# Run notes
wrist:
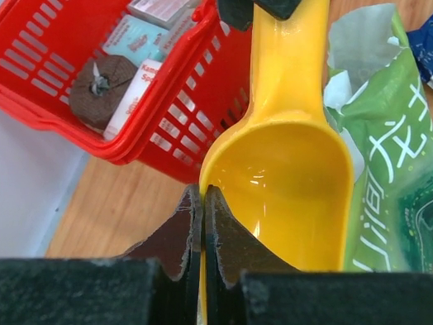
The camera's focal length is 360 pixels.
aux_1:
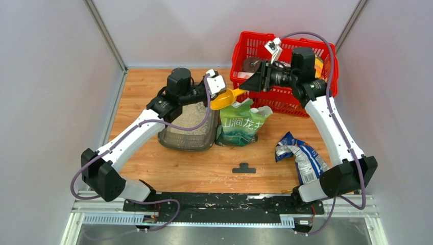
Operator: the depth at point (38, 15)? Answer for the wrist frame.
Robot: ~47.1 cm.
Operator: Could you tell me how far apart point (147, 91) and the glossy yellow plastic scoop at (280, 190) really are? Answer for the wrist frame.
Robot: ~16.0 cm.
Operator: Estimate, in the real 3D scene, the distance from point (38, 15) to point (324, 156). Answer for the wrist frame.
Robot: ~47.8 cm.
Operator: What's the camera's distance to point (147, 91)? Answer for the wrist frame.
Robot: ~27.8 cm.
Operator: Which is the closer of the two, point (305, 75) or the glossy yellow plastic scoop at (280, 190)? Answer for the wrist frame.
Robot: Point (305, 75).
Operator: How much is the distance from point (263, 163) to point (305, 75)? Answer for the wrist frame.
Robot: ~4.3 cm.
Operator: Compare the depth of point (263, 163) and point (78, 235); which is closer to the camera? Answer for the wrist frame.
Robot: Point (263, 163).
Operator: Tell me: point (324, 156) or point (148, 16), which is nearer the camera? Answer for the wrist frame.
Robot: Point (324, 156).
